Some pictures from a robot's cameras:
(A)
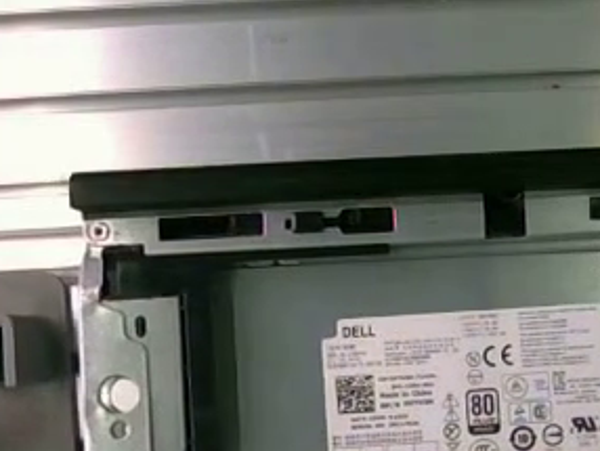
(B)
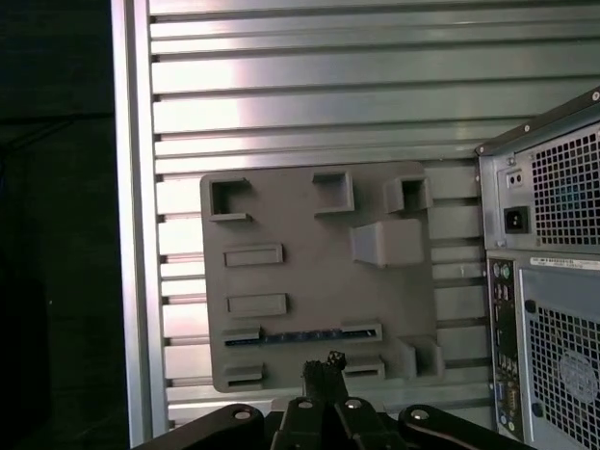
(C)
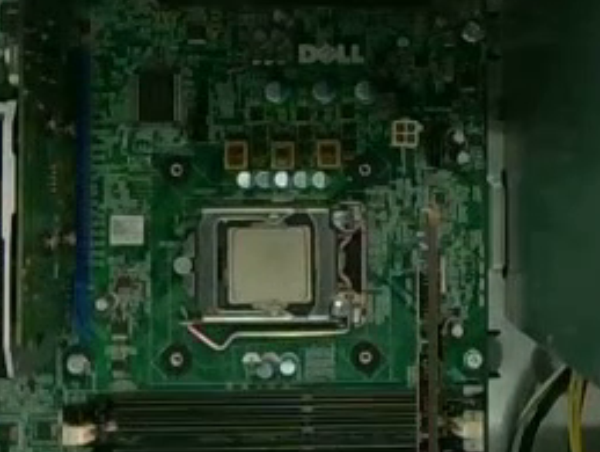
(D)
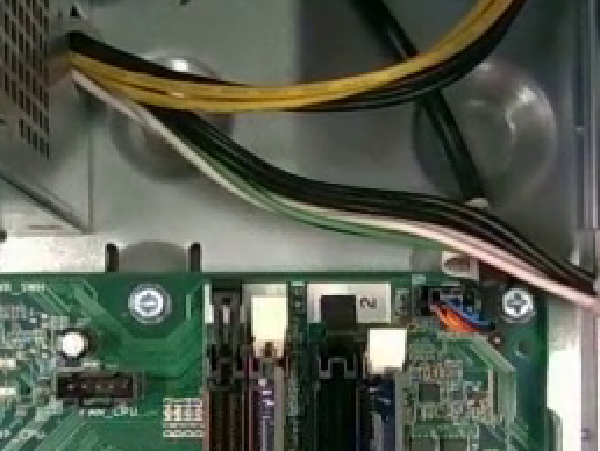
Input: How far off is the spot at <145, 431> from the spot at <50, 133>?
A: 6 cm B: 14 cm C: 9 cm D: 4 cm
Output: A
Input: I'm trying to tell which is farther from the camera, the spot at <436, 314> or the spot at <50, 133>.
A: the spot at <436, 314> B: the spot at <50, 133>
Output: A
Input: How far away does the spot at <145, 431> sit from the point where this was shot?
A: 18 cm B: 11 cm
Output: A
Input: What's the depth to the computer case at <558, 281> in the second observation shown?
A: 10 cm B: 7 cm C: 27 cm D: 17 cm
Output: C
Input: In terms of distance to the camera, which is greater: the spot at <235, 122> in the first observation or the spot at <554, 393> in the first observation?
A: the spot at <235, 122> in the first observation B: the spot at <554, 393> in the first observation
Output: A
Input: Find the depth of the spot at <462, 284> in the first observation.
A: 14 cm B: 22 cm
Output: B
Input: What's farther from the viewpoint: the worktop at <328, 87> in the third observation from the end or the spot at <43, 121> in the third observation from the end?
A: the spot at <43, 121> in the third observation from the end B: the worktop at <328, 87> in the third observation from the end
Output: A
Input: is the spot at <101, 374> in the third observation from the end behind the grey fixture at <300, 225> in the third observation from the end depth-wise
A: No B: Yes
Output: B
